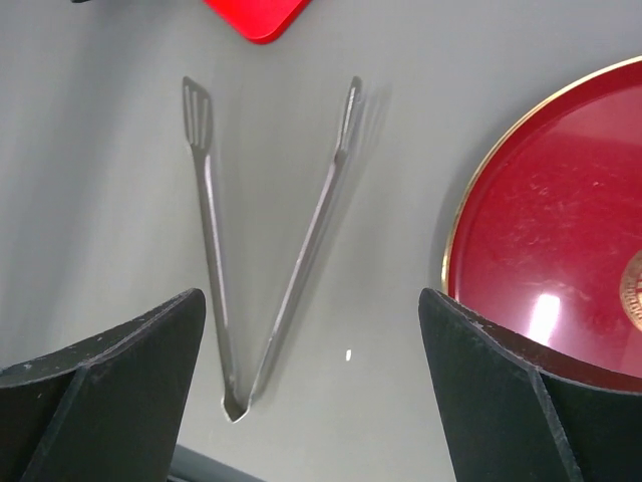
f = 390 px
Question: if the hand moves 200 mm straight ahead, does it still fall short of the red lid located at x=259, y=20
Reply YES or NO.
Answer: YES

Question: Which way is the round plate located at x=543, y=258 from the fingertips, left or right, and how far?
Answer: 159 mm right

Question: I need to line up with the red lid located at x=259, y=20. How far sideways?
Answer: 48 mm left

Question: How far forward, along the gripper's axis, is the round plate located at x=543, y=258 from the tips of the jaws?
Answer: 86 mm

